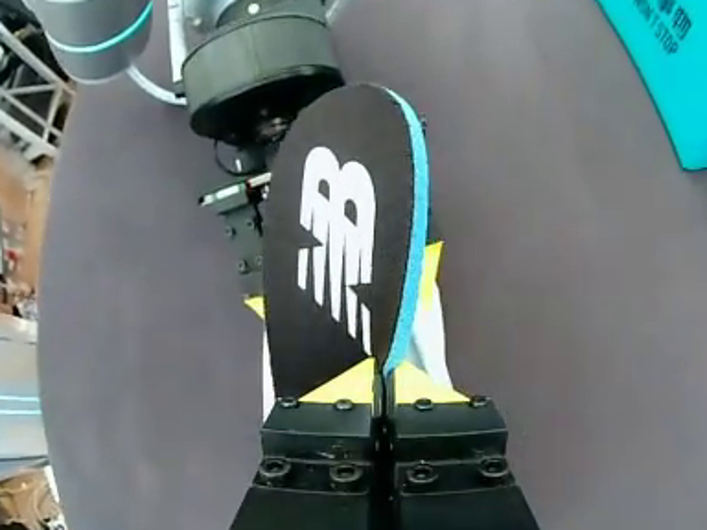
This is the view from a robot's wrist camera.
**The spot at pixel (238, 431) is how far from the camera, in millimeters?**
257

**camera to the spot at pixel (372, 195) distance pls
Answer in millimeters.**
111

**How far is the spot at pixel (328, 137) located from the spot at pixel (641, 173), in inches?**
9.8

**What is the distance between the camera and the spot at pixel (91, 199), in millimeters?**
336

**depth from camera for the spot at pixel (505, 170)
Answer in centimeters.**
25.3

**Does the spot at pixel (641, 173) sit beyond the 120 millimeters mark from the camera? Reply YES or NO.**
YES

